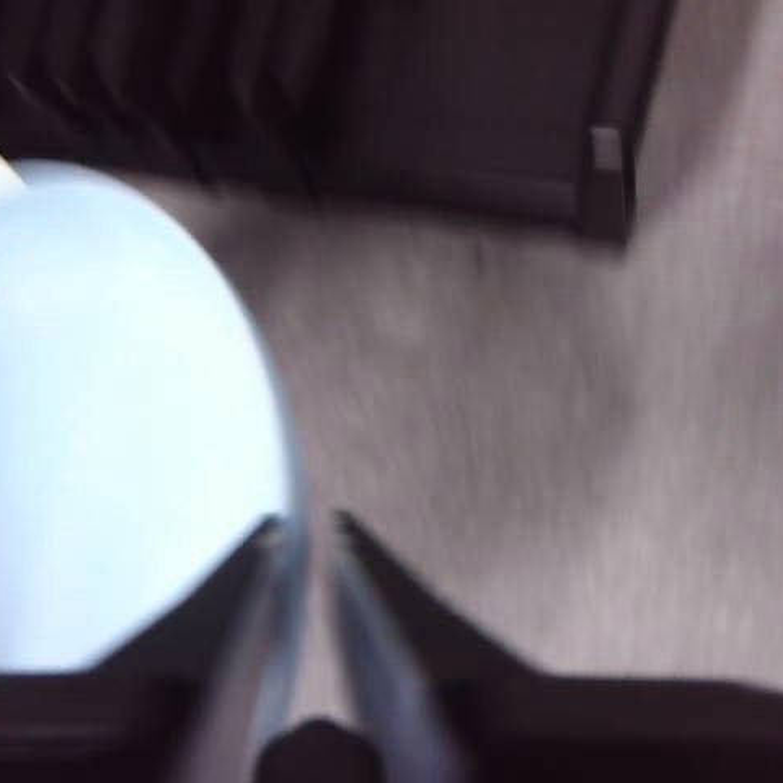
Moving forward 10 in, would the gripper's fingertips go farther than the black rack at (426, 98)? yes
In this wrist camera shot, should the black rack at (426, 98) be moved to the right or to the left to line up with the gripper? left
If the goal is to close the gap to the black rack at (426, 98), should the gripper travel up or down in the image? up
